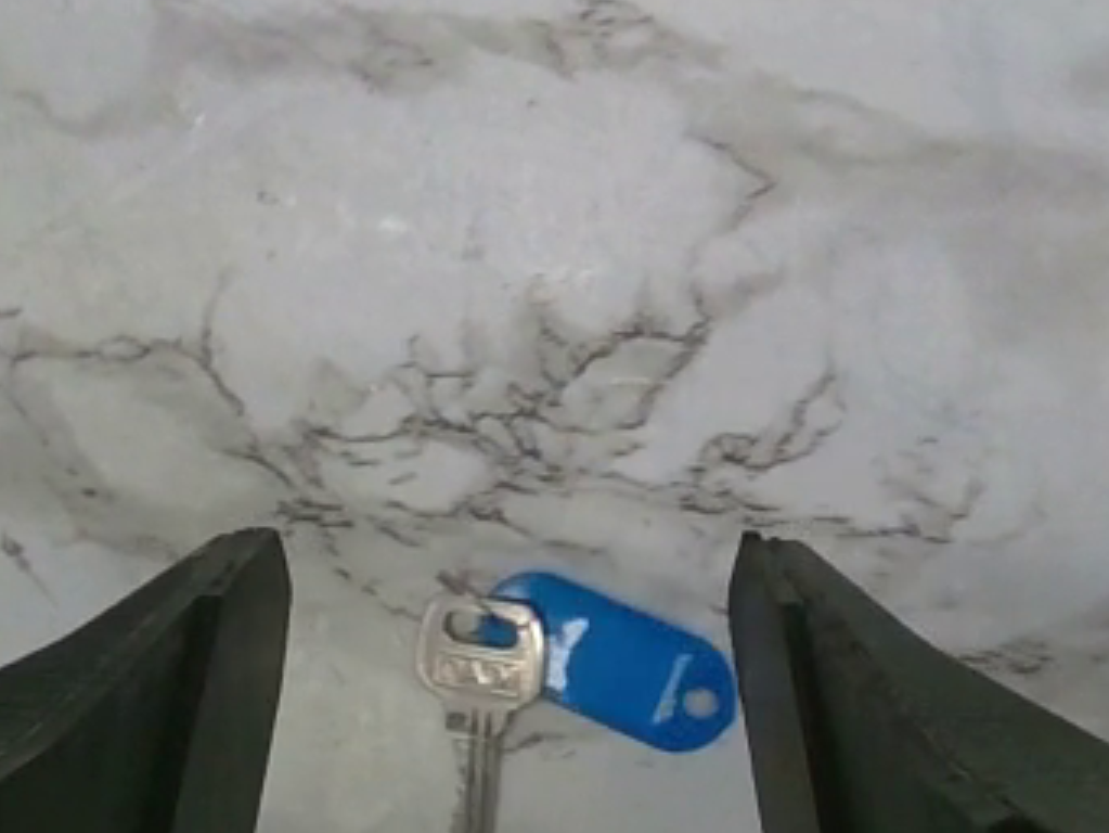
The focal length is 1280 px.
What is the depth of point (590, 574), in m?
0.234
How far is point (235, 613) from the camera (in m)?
0.125
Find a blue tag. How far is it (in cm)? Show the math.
Location: (632, 668)
Endpoints: (585, 717), (632, 610)
Span in the image = sqrt((632 - 585)^2 + (717 - 610)^2) = 117 px
True span: about 2.2 cm
Distance from the camera = focal length * true span / span in the image = 1280 * 2.2 / 117 = 24.1 cm
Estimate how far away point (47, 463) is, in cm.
25.2
